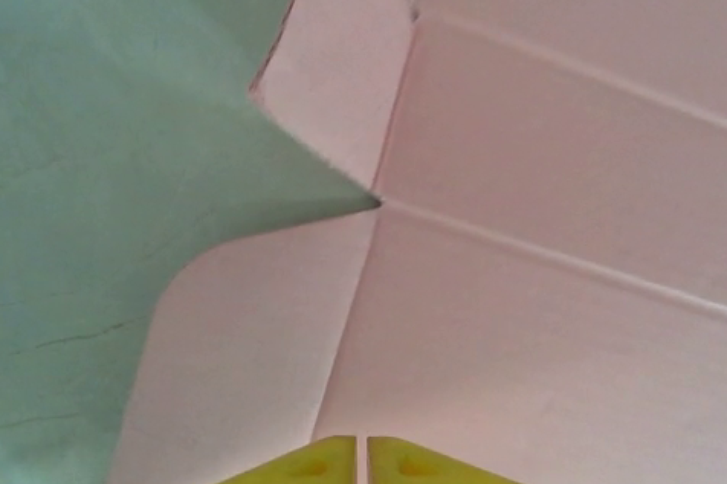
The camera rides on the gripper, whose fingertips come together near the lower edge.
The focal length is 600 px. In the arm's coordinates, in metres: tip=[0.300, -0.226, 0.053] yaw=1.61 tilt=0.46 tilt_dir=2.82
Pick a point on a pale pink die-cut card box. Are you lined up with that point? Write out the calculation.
Pale pink die-cut card box: pixel (588, 95)
Spot straight below the gripper: (332, 404)
Error right in the picture: about 0.057 m
Error up in the picture: about 0.067 m
Picture right, in the arm's axes = (cos(yaw), sin(yaw)) = (cos(1.61), sin(1.61)) = (-0.039, 0.999)
Picture up, in the arm's axes = (-sin(yaw), cos(yaw)) = (-0.999, -0.039)
Move = error right * picture right + error up * picture up = 0.057 * (-0.039, 0.999) + 0.067 * (-0.999, -0.039) = (-0.069, 0.054) m
New position = tip + move = (0.300, -0.226) + (-0.069, 0.054) = (0.231, -0.172) m
Distance to move = sqrt((-0.069)^2 + 0.054^2) = 0.088 m
Lined up (within 0.02 m)? 0.088 >= 0.02, so no
